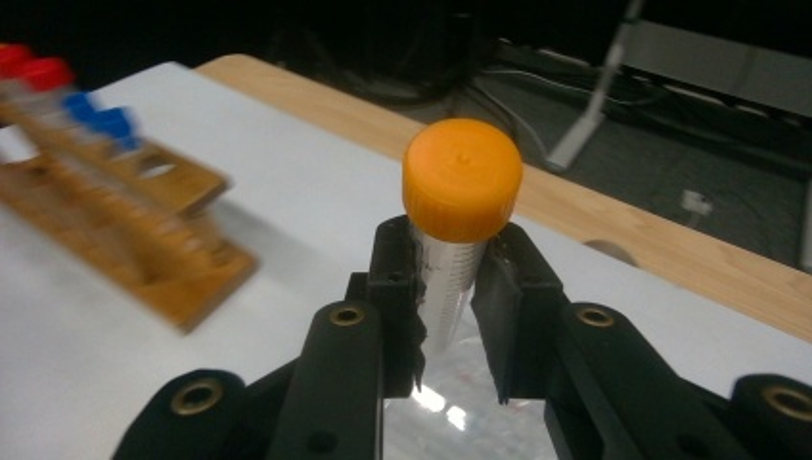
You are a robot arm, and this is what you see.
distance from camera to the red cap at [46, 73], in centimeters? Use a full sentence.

The red cap at [46, 73] is at a depth of 23.2 centimeters.

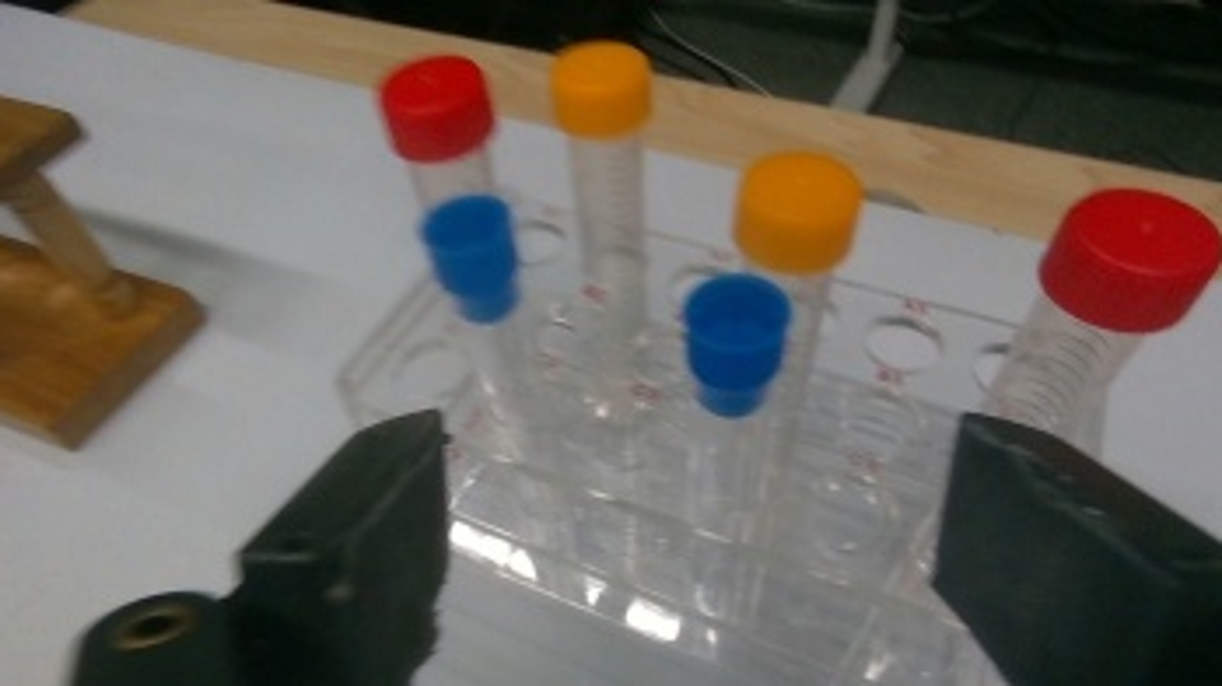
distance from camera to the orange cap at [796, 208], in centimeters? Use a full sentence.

The orange cap at [796, 208] is at a depth of 12.2 centimeters.

